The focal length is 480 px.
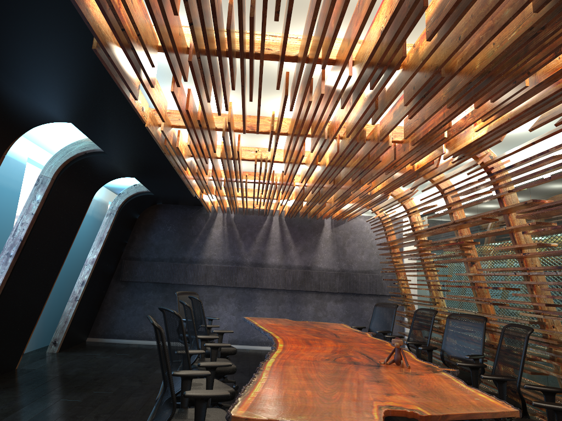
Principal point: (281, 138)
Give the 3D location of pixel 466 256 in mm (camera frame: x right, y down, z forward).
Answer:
(2493, 1596, 6477)

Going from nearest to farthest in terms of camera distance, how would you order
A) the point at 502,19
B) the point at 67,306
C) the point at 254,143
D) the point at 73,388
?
the point at 502,19, the point at 73,388, the point at 254,143, the point at 67,306

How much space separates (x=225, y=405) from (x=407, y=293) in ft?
15.3

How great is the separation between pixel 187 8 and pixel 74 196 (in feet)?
18.3

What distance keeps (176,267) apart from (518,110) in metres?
8.78

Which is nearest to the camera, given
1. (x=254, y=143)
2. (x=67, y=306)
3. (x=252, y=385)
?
(x=252, y=385)

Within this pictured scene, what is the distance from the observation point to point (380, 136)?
15.9 ft

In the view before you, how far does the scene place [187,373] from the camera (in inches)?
142

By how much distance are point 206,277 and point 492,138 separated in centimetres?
796

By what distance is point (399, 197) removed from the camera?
7.72 m

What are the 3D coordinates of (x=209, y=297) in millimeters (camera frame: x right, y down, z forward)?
(-1607, 3584, 10800)

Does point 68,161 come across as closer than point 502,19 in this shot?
No

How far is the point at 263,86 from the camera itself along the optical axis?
17.5 ft

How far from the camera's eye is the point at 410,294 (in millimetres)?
8562

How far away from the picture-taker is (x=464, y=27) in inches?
110

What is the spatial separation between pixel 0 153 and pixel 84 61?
2.13 metres

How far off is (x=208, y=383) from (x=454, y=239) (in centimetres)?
373

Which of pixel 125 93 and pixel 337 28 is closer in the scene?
pixel 337 28

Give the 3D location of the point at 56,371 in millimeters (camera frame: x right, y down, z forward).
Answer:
(-3390, 3518, 7259)

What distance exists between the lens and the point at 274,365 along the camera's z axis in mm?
4097

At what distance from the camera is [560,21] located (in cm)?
258

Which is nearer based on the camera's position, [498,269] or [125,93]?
[125,93]

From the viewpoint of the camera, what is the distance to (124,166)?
24.0ft
